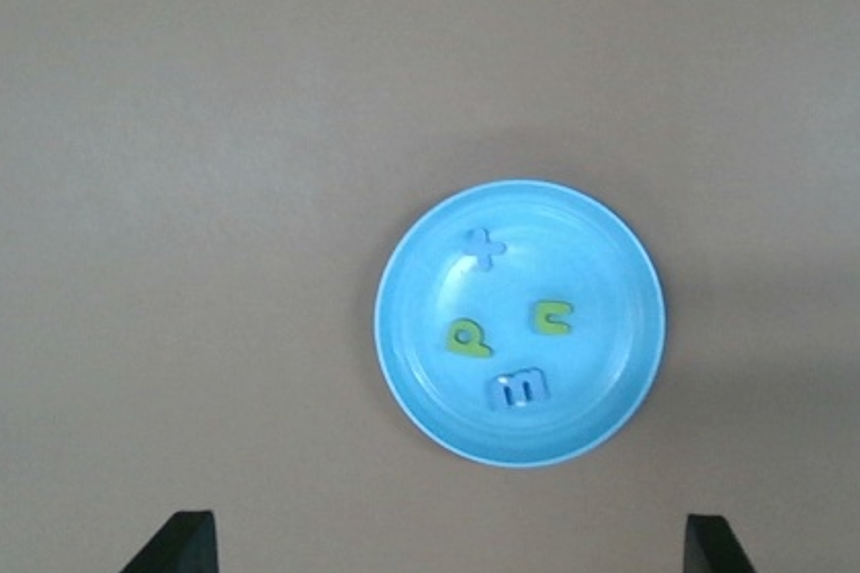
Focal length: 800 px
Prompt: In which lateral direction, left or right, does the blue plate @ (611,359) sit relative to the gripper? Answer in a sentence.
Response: Horizontally, the blue plate @ (611,359) is offset from the gripper to the right.

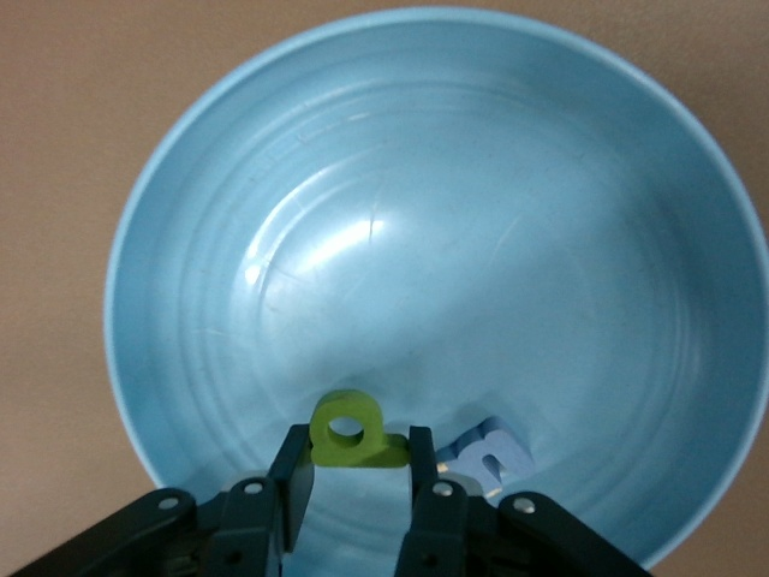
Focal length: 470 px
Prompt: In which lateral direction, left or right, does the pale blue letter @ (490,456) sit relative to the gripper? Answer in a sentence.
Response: Horizontally, the pale blue letter @ (490,456) is offset from the gripper to the right.

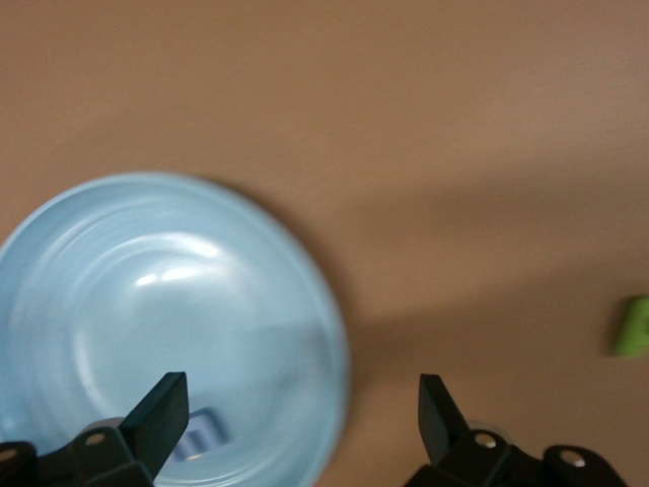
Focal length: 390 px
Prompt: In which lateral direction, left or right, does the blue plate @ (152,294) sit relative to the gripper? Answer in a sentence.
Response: Horizontally, the blue plate @ (152,294) is offset from the gripper to the left.

